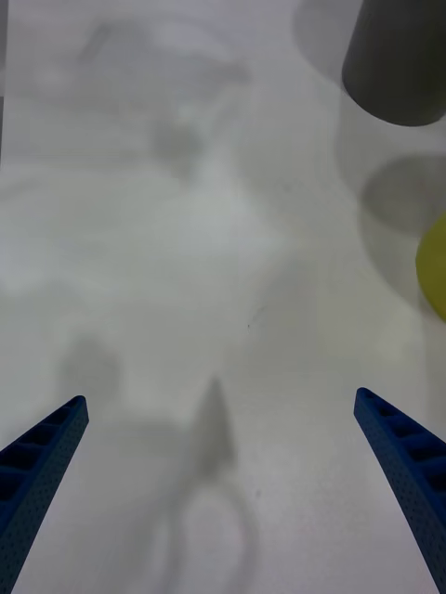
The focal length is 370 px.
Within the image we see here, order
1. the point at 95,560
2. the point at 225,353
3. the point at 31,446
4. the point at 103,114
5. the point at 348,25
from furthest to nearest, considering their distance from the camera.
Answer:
1. the point at 348,25
2. the point at 103,114
3. the point at 225,353
4. the point at 95,560
5. the point at 31,446

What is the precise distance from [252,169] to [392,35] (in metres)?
0.208

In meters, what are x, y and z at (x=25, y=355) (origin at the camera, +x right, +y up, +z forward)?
(-0.166, -0.048, 0.311)

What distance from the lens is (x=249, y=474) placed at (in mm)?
299

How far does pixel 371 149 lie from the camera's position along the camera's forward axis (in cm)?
46.5

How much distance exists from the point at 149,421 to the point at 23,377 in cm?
11.2

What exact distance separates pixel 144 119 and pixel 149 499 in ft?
1.306

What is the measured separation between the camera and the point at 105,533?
0.880ft

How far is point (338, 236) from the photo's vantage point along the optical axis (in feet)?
1.318

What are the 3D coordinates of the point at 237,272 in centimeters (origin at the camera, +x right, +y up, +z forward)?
(1.8, 2.7, 36.7)

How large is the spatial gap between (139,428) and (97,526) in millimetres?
75

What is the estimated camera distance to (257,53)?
1.661 feet

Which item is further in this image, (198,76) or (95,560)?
(198,76)

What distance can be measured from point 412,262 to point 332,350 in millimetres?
151

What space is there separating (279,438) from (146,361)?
133 mm

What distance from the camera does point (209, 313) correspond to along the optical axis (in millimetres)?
346

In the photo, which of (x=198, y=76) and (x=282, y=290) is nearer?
(x=282, y=290)

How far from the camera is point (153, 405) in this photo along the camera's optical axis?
12.14 inches

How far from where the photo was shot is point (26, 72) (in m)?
0.438

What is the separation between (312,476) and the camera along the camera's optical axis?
306 mm

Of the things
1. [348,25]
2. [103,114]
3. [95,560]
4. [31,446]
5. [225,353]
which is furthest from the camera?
[348,25]

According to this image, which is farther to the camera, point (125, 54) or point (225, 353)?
point (125, 54)

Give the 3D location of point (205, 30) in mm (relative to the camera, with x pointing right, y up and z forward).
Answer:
(-19, 381, 509)
